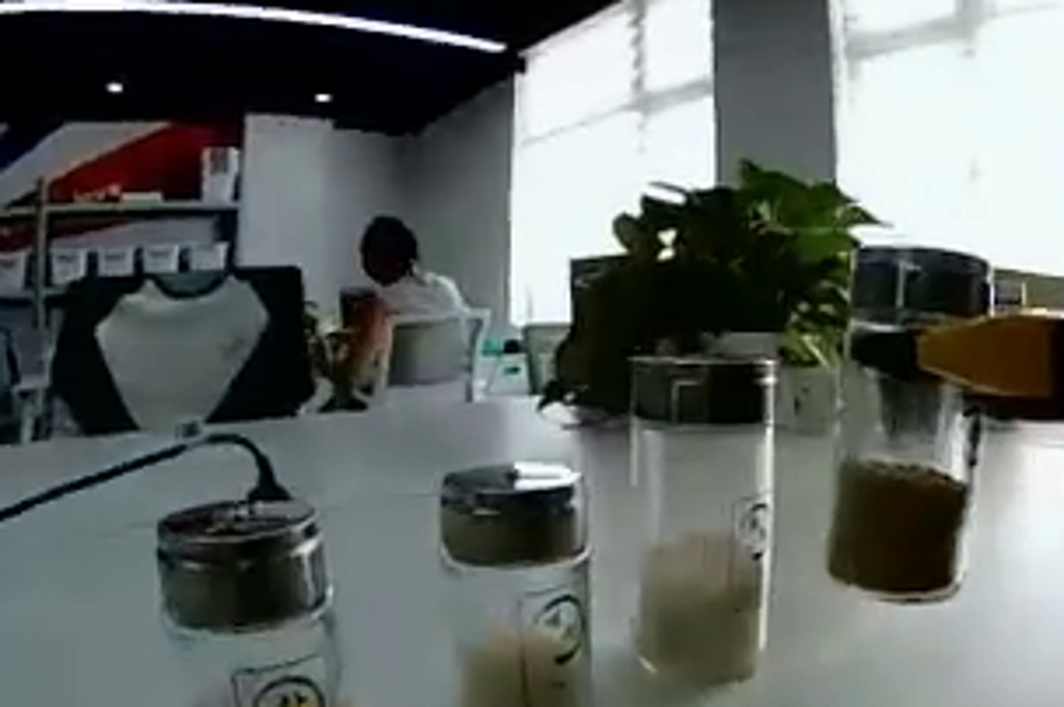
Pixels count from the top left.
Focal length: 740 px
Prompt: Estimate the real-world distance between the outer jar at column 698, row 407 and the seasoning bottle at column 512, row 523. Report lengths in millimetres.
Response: 86 mm

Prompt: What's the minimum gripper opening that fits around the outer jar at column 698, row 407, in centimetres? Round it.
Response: 5 cm

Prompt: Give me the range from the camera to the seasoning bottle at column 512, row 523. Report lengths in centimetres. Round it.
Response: 20 cm

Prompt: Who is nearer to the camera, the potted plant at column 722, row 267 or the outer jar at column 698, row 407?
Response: the outer jar

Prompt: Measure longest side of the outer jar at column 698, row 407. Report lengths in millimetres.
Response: 120 mm

